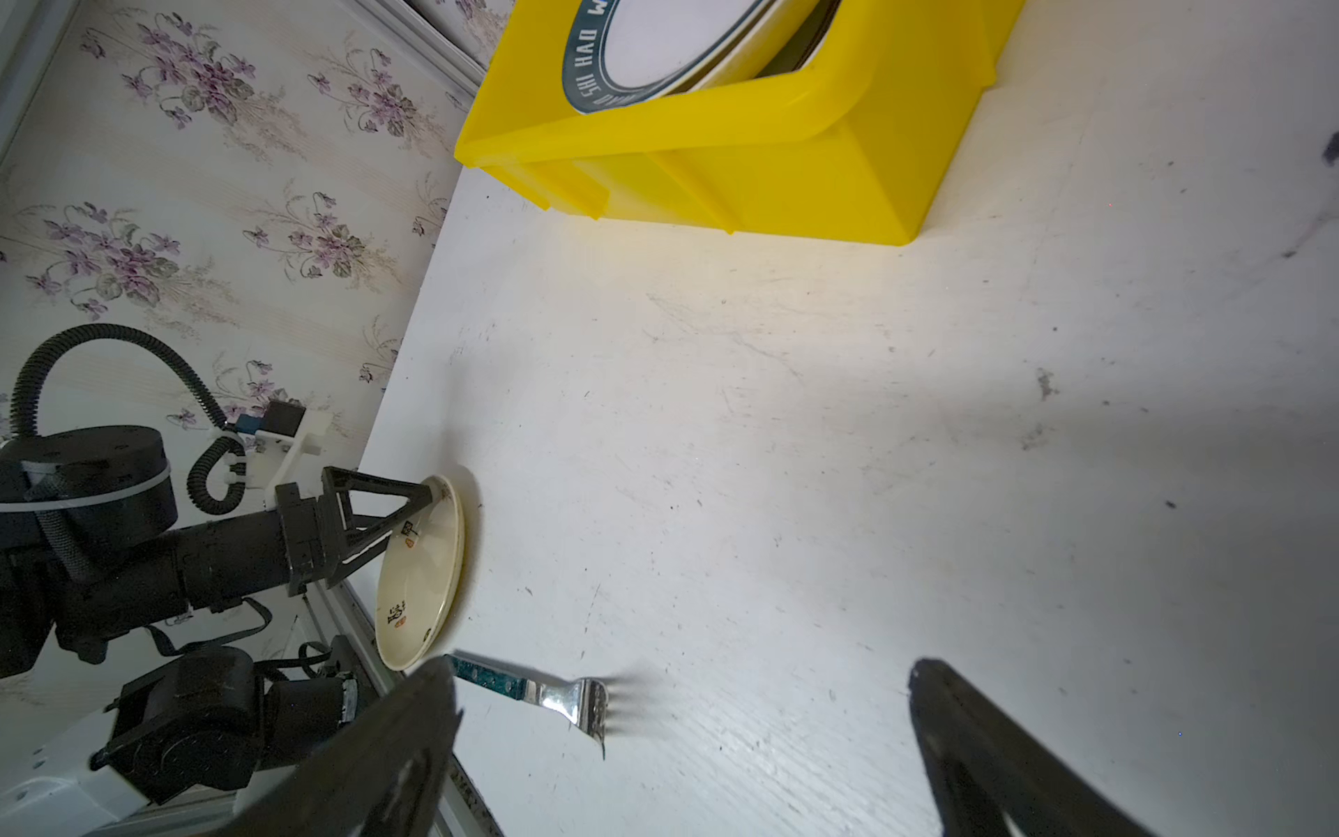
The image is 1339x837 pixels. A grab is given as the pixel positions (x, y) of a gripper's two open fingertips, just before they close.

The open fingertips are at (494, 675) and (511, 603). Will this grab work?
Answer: No

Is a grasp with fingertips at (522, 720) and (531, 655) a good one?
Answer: Yes

